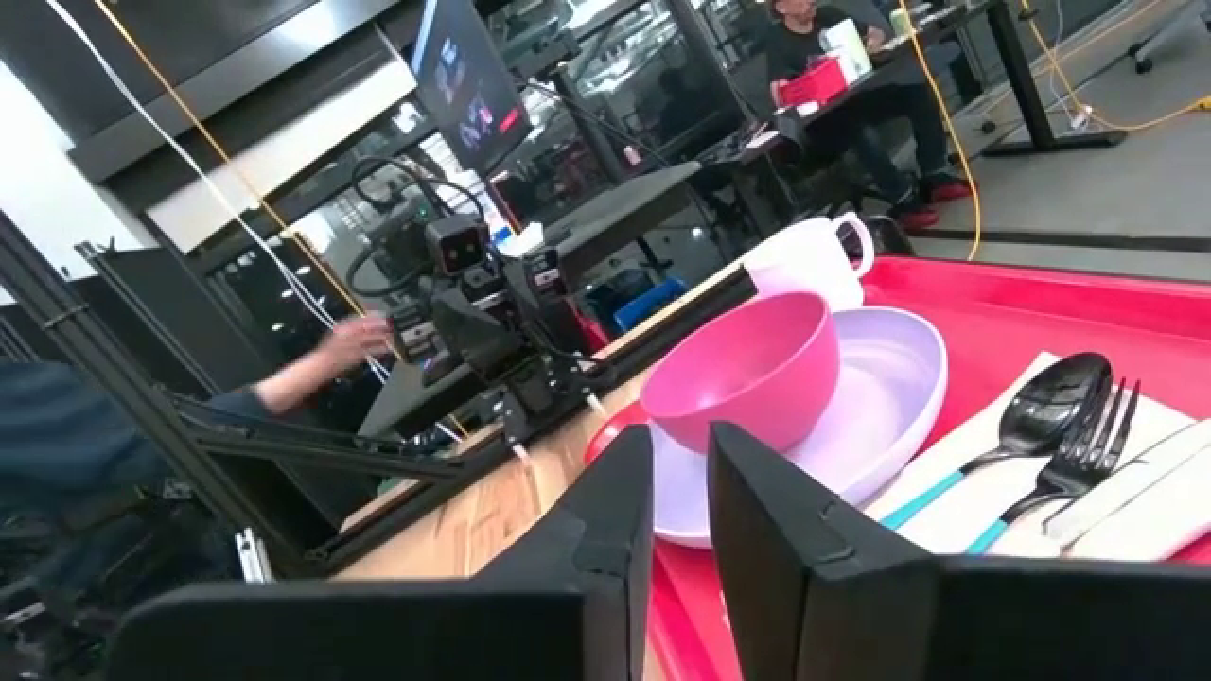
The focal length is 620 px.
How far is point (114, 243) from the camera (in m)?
3.076
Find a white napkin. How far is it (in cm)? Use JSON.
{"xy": [952, 521], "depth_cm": 30.7}
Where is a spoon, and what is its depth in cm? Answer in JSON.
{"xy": [1056, 403], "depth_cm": 31.3}
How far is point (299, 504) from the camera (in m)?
0.806
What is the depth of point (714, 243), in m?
4.083
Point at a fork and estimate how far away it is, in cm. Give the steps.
Location: (1083, 464)
Edge pixels: (1048, 463), (1082, 493)
Apparent span = √((1082 − 1048)² + (493 − 463)²) = 45 px
Physical span ≈ 2.1 cm
Distance = focal length × physical span / apparent span = 620 × 2.1 / 45 = 28.9 cm
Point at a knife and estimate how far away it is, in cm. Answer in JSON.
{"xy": [1070, 528], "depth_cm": 26.9}
